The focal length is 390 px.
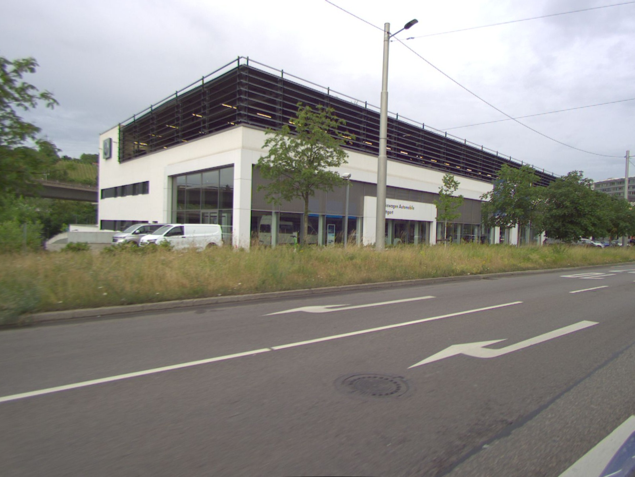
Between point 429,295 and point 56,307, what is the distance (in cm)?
804

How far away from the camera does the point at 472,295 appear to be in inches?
399

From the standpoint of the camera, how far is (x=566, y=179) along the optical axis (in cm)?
3479

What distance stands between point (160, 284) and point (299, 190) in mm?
7017

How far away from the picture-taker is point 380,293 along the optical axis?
408 inches

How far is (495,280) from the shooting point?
13.7 m

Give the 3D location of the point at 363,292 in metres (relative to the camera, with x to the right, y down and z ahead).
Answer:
(1.24, 1.38, 10.46)

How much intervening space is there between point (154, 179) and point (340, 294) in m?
33.2

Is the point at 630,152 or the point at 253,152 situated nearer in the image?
the point at 253,152

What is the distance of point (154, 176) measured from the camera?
38.4 metres

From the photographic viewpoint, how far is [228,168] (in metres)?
32.5

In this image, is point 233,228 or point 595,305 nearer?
point 595,305

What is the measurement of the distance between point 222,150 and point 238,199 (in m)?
4.61

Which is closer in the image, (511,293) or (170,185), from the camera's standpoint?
(511,293)

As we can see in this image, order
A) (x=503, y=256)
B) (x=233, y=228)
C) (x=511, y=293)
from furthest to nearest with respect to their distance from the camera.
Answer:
(x=233, y=228) → (x=503, y=256) → (x=511, y=293)

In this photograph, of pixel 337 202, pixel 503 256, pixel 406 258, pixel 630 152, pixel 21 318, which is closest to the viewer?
pixel 21 318

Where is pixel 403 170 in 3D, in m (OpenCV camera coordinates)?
(8.56, -6.49, 38.93)

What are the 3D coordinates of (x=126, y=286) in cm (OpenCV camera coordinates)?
(-402, 97, 845)

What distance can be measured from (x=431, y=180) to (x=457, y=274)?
30240 mm

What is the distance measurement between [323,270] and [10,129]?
8802mm

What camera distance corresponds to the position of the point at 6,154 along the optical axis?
370 inches

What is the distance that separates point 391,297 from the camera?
9695mm

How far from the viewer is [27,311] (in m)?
6.87
